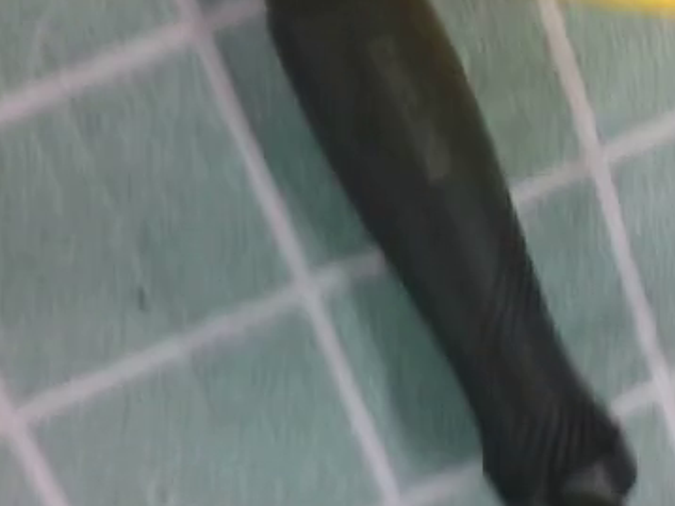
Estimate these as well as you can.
Check: pixel (257, 416) nearer than 30 cm to camera? Yes or no?

yes

Checking: how far is pixel (415, 67) from my camera right now?

~15.7 cm

Quick check: how far is pixel (366, 246) from pixel (376, 2)?

~4.2 cm

What's the depth to pixel (345, 97)?

~15.8 cm

Range to pixel (376, 2)?

~15.5 cm

What's the as-the-crow-flies distance from pixel (415, 67) to pixel (298, 299)?

~4.5 cm

